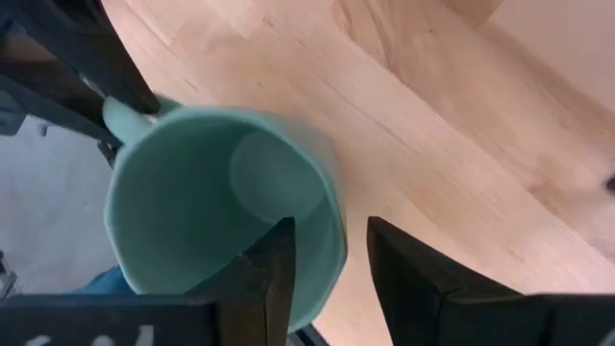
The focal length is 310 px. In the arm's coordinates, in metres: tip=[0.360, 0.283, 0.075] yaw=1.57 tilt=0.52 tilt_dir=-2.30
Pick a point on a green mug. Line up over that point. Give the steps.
Green mug: pixel (263, 157)
Spot straight below the gripper: (374, 205)
Offset right in the image ≈ -0.058 m
Offset up in the image ≈ 0.028 m
Image right, in the arm's axes = (cos(yaw), sin(yaw)) = (cos(1.57), sin(1.57)) = (0.001, 1.000)
Image up, in the arm's axes = (-sin(yaw), cos(yaw)) = (-1.000, 0.001)
Move = offset right × image right + offset up × image up = -0.058 × (0.001, 1.000) + 0.028 × (-1.000, 0.001) = (-0.028, -0.058) m
New position = tip + move = (0.360, 0.283) + (-0.028, -0.058) = (0.332, 0.225) m
Distance to move = √((-0.028)² + (-0.058)²) = 0.064 m
Lined up to begin with (within 0.02 m)? 0.064 ≥ 0.02, so no
